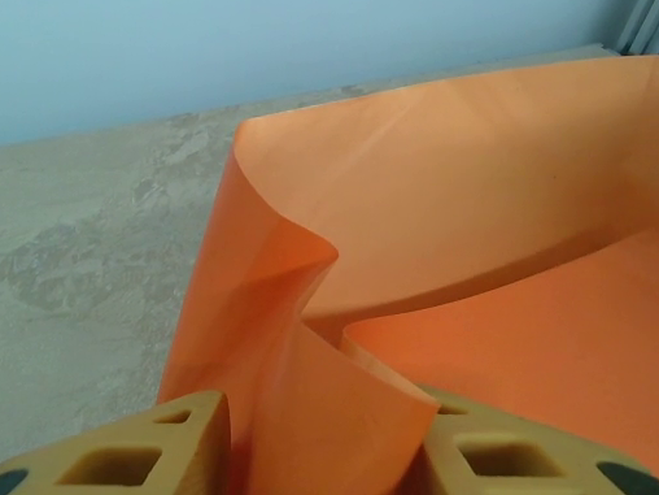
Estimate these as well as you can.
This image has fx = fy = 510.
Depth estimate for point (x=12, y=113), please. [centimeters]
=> It's 43.6 centimeters away.
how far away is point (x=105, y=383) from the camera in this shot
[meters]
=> Close to 0.268 meters.
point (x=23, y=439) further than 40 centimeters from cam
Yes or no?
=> no
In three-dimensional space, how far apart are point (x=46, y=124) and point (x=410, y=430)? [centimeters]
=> Looks like 49.6 centimeters.
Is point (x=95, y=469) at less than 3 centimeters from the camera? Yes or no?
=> no
